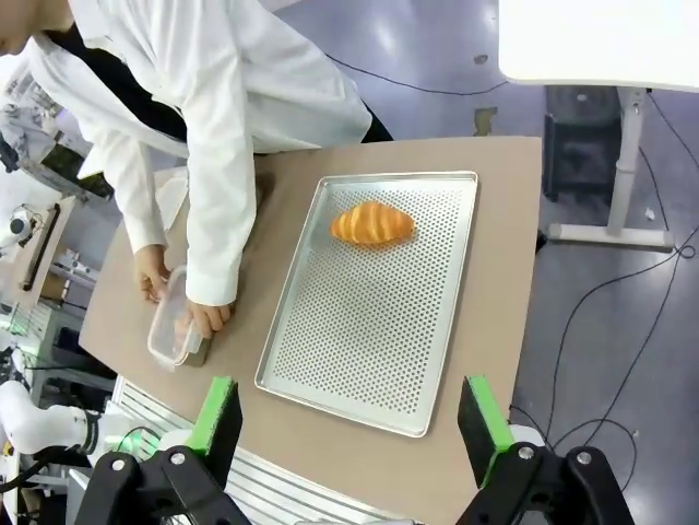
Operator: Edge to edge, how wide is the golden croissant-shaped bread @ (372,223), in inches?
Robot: I'd estimate 2.7 inches.
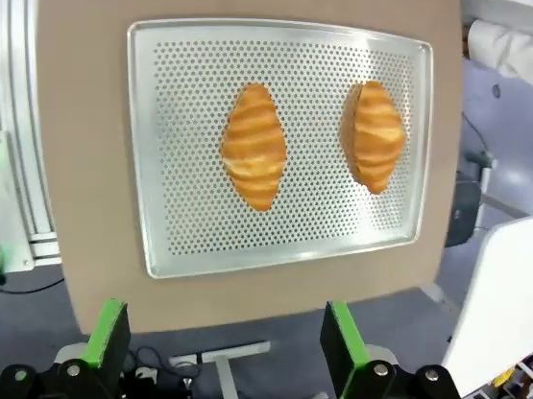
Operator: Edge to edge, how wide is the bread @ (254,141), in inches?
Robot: I'd estimate 2.8 inches.
